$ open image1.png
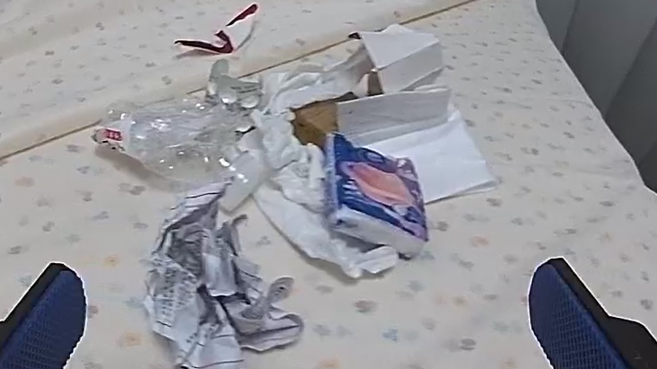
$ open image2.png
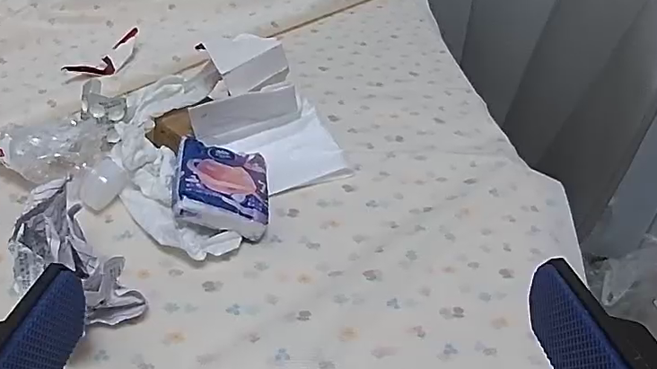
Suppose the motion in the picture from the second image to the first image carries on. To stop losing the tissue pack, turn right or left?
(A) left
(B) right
(B) right
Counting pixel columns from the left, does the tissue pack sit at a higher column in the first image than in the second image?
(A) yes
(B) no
(A) yes
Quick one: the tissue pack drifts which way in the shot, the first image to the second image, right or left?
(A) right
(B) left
(B) left
